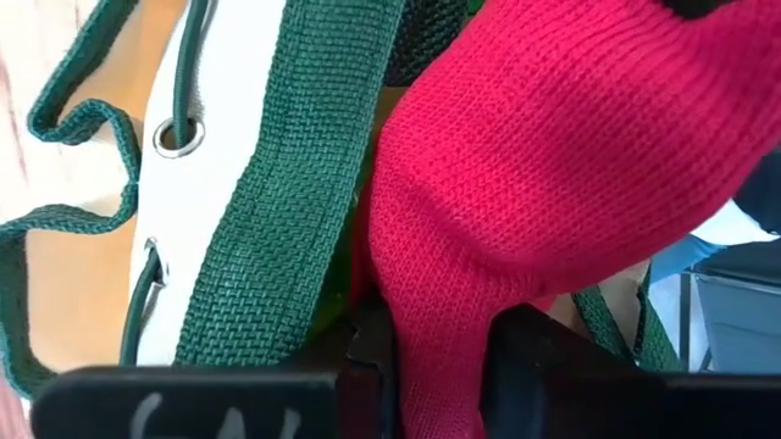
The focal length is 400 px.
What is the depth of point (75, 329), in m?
0.175
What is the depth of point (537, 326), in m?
0.071
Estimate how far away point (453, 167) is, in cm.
7.0
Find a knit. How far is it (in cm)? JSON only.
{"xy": [581, 129], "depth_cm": 6.1}
